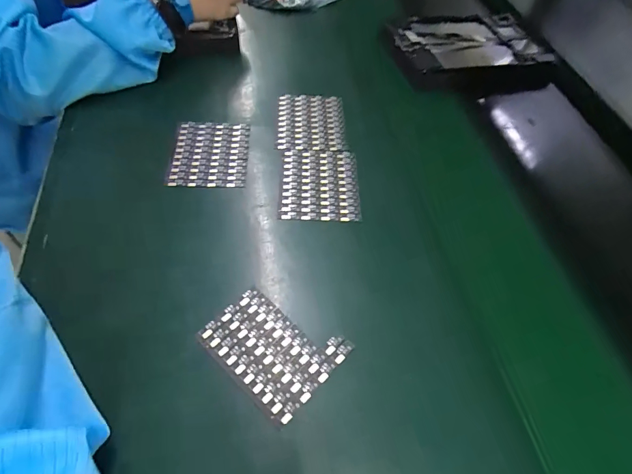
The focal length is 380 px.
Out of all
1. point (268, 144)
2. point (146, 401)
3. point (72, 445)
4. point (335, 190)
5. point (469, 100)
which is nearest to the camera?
point (72, 445)

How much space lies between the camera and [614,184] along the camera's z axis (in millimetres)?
700

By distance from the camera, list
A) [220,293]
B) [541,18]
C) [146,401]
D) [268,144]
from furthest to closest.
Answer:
[541,18]
[268,144]
[220,293]
[146,401]

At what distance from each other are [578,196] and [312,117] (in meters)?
0.565

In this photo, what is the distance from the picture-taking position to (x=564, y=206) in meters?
0.746

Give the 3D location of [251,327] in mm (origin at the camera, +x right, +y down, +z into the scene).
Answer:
(-54, 76, 319)

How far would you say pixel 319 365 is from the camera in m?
0.304

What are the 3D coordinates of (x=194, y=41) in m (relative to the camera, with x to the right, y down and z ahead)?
(-0.167, -0.270, 0.526)

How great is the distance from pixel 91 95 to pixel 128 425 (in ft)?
1.349

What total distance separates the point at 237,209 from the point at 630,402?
460 mm

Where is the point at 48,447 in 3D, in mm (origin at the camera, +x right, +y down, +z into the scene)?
(-142, 112, 203)

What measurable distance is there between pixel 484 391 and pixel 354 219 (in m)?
0.250

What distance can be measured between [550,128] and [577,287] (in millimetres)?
383

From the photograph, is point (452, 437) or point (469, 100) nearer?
point (452, 437)

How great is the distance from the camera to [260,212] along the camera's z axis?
38.9 cm

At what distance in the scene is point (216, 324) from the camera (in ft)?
1.038

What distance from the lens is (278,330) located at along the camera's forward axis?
0.317 metres

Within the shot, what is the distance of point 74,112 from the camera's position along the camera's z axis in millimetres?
478

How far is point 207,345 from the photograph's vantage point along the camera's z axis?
0.307 m

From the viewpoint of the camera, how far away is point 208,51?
547 millimetres

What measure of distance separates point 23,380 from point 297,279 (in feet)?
0.743

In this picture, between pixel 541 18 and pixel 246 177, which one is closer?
pixel 246 177

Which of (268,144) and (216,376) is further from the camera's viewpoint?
(268,144)
